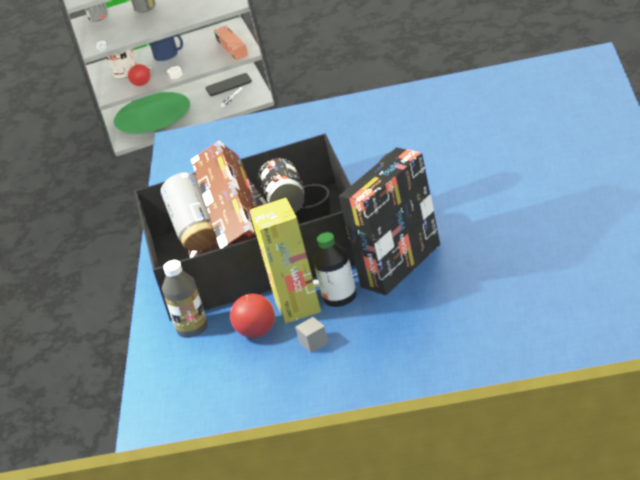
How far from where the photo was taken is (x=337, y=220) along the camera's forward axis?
2.746m

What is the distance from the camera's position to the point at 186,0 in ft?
15.134

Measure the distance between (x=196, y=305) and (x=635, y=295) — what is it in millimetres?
780

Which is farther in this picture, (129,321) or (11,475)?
(129,321)

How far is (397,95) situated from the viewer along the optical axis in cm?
330.3

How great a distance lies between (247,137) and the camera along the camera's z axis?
10.790ft

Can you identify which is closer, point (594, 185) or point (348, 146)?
point (594, 185)

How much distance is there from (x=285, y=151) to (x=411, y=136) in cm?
30.9

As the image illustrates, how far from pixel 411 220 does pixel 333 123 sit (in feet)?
1.998

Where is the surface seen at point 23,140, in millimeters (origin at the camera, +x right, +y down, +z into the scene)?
(-962, -323, 4828)

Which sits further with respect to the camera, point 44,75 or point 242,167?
point 44,75

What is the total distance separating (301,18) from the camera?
5141 millimetres

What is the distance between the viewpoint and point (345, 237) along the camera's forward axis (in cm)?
276.9

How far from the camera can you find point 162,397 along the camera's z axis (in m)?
2.598

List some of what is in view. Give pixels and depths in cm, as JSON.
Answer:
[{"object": "box", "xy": [226, 193], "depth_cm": 278.9}]

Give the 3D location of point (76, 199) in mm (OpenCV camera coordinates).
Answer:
(-728, -121, 4446)

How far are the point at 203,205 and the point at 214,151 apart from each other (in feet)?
0.377

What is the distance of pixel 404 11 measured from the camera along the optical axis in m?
5.019
